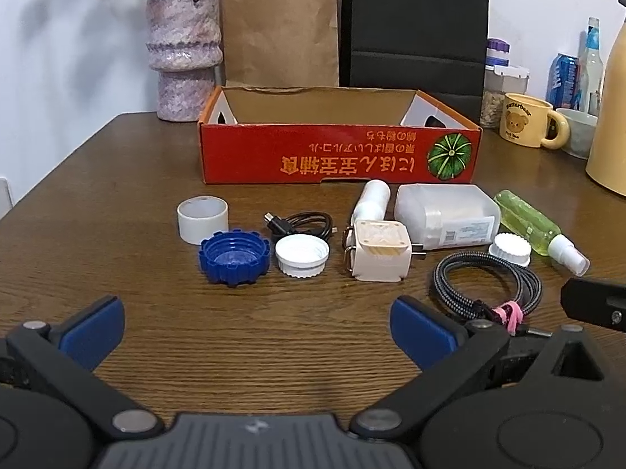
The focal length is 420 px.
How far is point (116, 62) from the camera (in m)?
0.777
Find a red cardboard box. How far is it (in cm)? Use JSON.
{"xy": [255, 134], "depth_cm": 44.0}
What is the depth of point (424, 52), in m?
0.642
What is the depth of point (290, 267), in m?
0.308
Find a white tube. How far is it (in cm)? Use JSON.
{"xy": [373, 200], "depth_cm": 37.0}
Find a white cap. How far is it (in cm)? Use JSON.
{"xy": [513, 248], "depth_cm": 31.0}
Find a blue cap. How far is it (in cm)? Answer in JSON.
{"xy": [234, 258], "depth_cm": 31.2}
